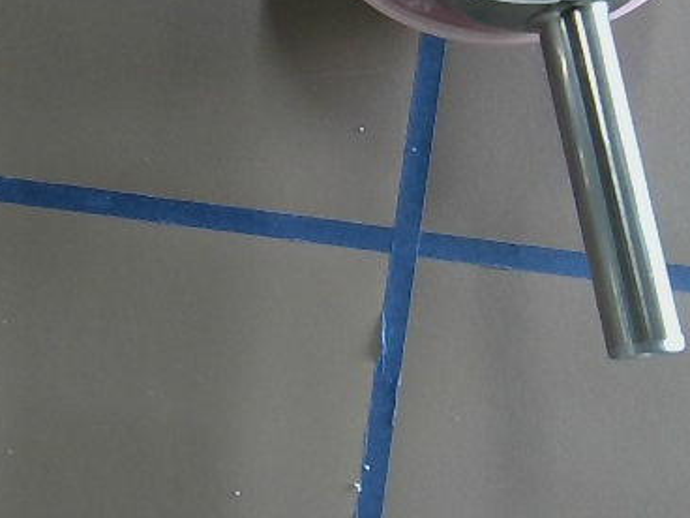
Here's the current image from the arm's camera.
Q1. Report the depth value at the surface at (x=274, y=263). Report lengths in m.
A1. It's about 0.335 m away.

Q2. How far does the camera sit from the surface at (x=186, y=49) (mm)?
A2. Maybe 331 mm.

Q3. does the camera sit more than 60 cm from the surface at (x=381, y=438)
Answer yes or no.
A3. no

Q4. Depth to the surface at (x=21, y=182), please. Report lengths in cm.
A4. Close to 33.0 cm.

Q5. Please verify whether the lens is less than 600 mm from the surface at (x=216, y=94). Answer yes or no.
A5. yes

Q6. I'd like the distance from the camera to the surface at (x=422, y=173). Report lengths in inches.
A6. The surface at (x=422, y=173) sits about 13.3 in away.

